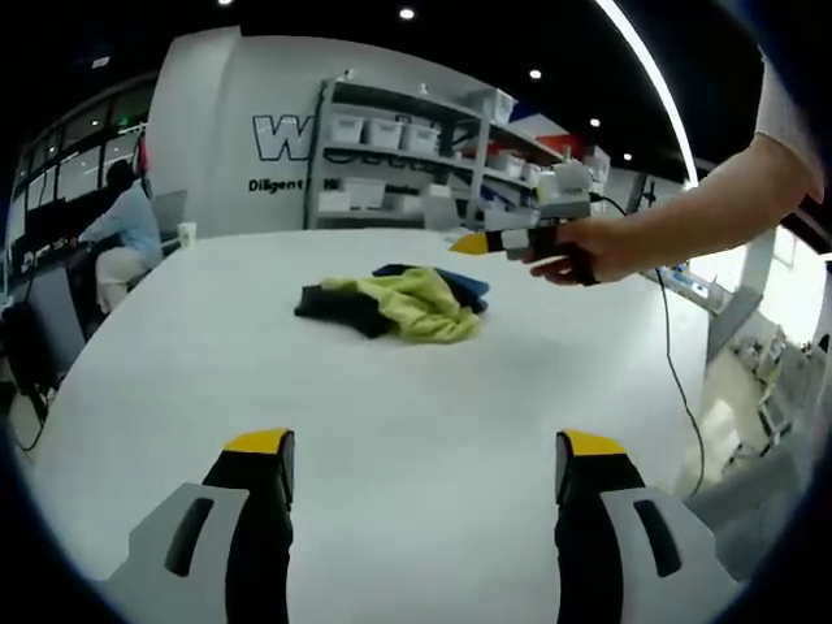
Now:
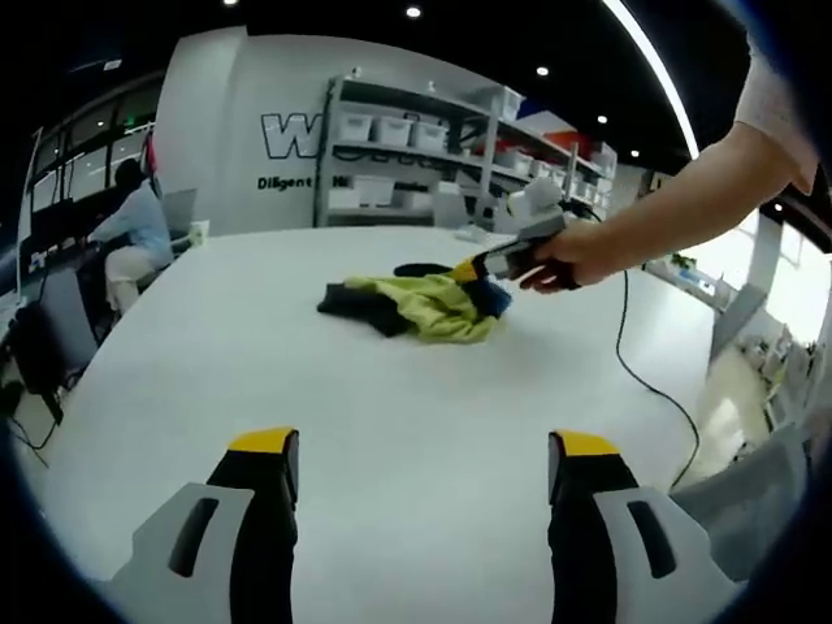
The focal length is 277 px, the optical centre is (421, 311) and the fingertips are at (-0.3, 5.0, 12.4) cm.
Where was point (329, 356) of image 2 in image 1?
[309, 359]
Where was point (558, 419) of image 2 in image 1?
[550, 419]
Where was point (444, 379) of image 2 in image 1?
[426, 381]
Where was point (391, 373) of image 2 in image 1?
[376, 374]
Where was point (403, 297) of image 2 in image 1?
[384, 295]
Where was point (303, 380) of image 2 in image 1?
[282, 383]
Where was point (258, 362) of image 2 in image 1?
[237, 365]
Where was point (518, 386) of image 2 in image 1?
[504, 388]
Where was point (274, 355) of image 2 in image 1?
[254, 358]
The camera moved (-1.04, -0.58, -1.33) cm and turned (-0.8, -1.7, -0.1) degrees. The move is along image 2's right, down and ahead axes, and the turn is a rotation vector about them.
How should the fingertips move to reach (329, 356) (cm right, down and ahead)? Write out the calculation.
Same point in image 1: (309, 359)
Lens distortion: too large to triangulate
Depth ≈ 31.2 cm
Right of the camera ≈ -10.9 cm
Down from the camera ≈ 5.4 cm
From the fingertips = (right, down, depth) - fingertips = (-10.9, 5.4, 31.2) - (-0.3, 5.0, 12.4) = (-10.6, 0.4, 18.8) cm
If I closed now, would that point be between the fingertips? no
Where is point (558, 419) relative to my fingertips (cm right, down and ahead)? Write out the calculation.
Same point in image 1: (550, 419)
Lens distortion: too large to triangulate
Depth ≈ 25.5 cm
Right of the camera ≈ 14.7 cm
Down from the camera ≈ 11.6 cm
From the fingertips = (right, down, depth) - fingertips = (14.7, 11.6, 25.5) - (-0.3, 5.0, 12.4) = (15.0, 6.6, 13.1) cm
If I closed now, would that point be between the fingertips? no
